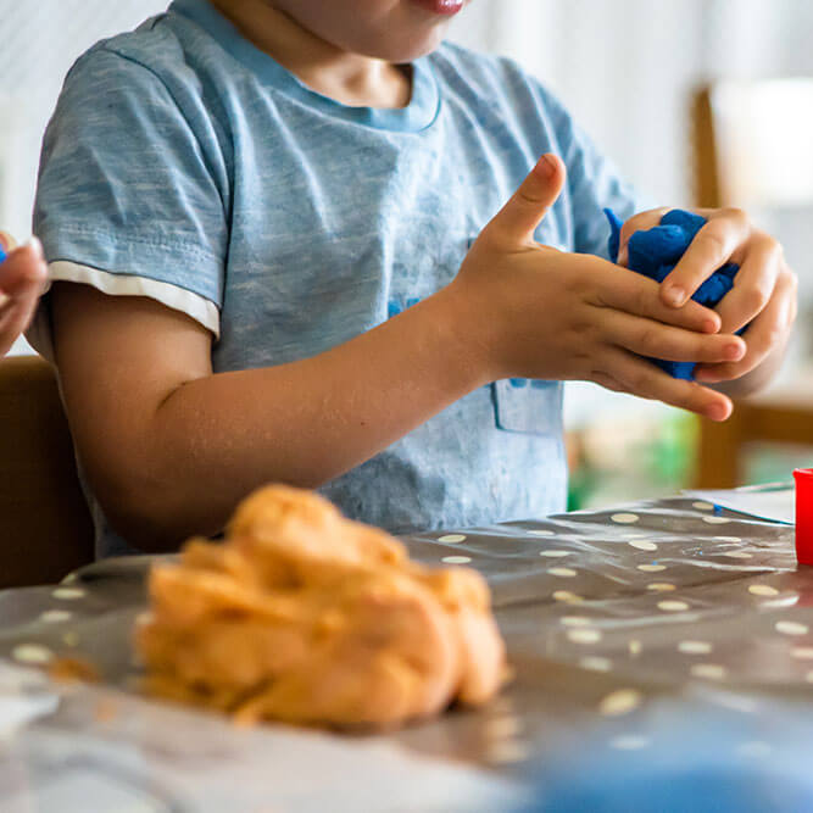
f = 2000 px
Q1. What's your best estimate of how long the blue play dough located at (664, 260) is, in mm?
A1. About 74 millimeters, I think.

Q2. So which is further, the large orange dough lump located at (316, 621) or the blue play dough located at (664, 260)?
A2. Probably the blue play dough.

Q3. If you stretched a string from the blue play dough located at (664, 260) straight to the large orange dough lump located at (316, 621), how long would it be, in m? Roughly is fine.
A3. 0.28 meters or so.

